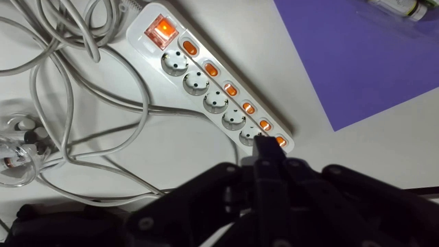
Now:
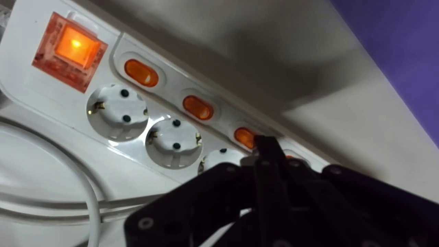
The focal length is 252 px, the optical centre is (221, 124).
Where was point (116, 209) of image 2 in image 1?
[155, 110]
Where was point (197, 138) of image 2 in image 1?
[206, 83]
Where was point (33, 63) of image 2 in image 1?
[144, 32]
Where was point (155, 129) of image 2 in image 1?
[188, 74]
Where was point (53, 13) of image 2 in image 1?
[160, 14]
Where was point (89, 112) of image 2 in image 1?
[161, 58]
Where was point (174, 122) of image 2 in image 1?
[197, 73]
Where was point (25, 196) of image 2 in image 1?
[110, 91]
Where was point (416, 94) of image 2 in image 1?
[322, 90]
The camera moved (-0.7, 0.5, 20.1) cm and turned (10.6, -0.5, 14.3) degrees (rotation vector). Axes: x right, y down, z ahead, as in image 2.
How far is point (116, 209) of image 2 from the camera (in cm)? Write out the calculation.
In image 1: (155, 110)
Lens distortion: small
Corrected for the turn = (155, 110) rotated by (-10.6, 0.5, -14.3) degrees = (161, 173)
Disparity in x = 161 − 116 = 45 px
Pixels from centre = 161 − 221 = -60 px
Depth = (focal length × move right − pixels from centre × move ahead) / disparity = (252 × (-0.7) − (-60) × 20.1) / 45 = (-176.4 − (-1206)) / 45 = 1029.6 / 45 = 22.9 cm
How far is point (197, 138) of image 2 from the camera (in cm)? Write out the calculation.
In image 1: (206, 83)
Lens distortion: small
Corrected for the turn = (206, 83) rotated by (-10.6, 0.5, -14.3) degrees = (205, 134)
Disparity in x = 205 − 197 = 8 px, too small to triangulate
Depth ≈ 19.1 cm
